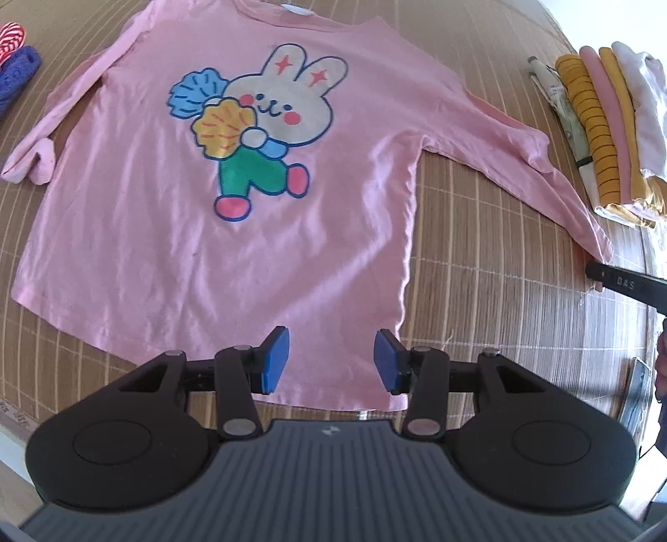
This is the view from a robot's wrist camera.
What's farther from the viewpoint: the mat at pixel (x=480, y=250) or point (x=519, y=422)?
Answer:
The mat at pixel (x=480, y=250)
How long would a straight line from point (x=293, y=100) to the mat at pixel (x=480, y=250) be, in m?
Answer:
0.250 m
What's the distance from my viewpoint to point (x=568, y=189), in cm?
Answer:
32.8 cm
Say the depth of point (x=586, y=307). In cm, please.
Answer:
30.8 cm
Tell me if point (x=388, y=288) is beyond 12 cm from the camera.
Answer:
Yes
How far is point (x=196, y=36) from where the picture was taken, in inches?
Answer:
11.7 in
